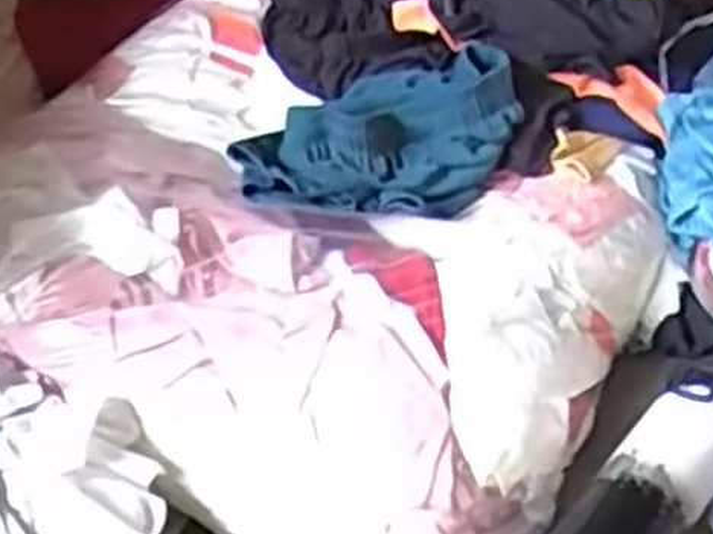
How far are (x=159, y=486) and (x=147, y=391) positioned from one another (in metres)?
0.07

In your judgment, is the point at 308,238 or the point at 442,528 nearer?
the point at 442,528

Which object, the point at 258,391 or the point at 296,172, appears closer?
the point at 258,391

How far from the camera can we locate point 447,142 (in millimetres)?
1058

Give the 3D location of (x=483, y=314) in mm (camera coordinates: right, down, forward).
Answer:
(104, 38, 938)

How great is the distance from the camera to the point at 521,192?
1062 mm

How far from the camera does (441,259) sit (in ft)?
3.18

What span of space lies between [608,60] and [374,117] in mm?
258

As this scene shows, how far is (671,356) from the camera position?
3.605ft

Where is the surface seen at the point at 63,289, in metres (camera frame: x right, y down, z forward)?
(-0.232, 0.018, 0.907)

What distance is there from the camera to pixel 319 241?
954 millimetres

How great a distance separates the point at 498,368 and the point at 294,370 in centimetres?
16.5

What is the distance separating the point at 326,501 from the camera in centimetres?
85.8

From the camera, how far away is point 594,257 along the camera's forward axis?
1.03 m

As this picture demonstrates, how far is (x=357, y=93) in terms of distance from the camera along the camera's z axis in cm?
111.2

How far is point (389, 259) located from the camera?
954 mm

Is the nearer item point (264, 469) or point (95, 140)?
point (264, 469)

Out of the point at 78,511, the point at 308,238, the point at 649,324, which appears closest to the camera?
the point at 78,511

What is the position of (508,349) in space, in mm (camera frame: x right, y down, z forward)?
(122, 66, 928)

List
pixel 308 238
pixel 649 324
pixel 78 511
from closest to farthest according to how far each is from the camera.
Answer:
pixel 78 511 → pixel 308 238 → pixel 649 324

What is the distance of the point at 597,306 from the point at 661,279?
0.13 meters

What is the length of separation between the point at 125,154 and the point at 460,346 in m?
0.34

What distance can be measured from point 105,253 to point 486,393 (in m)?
0.32
